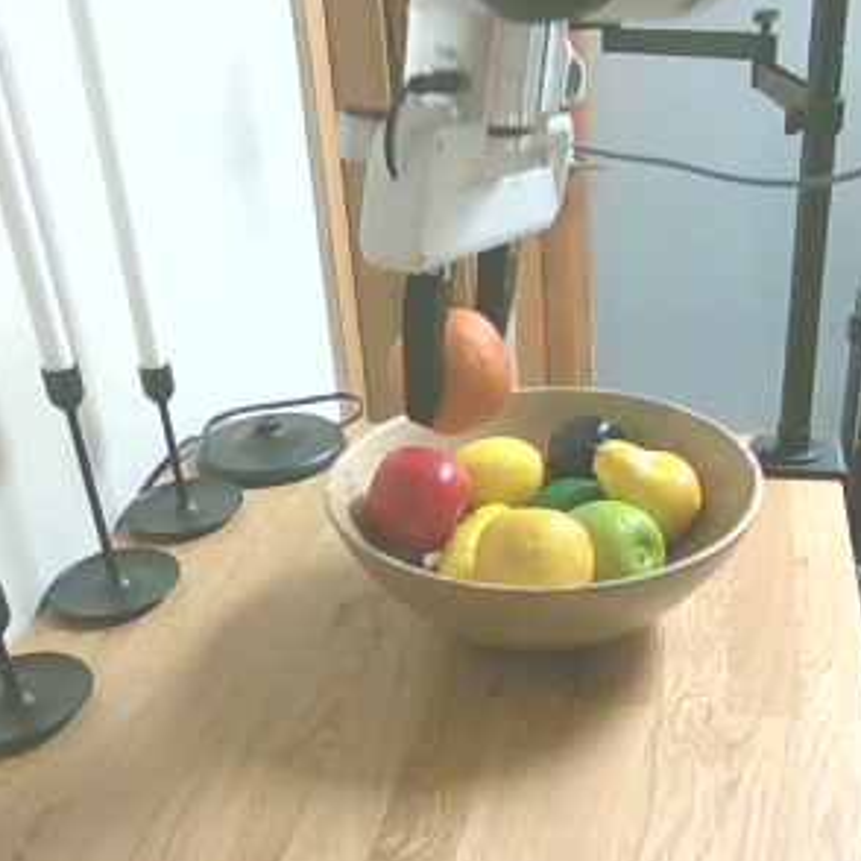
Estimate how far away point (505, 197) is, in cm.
64.9
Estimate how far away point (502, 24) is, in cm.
57.2
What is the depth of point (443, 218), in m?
0.586
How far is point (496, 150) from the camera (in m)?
0.628
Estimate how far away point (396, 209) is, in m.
0.564
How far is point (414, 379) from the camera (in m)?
0.660
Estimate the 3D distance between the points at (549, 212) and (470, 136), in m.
0.139
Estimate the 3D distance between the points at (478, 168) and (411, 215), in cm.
7.3
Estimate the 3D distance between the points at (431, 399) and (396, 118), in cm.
16.8
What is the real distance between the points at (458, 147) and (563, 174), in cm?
15.2
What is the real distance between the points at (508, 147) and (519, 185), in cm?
2.8
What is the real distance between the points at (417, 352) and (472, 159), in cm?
10.9
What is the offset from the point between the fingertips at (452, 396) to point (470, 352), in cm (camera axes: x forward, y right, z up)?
2.0, 1.1, 3.0
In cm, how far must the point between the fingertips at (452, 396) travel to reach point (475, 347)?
4.0
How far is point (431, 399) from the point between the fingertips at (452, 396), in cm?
4.4
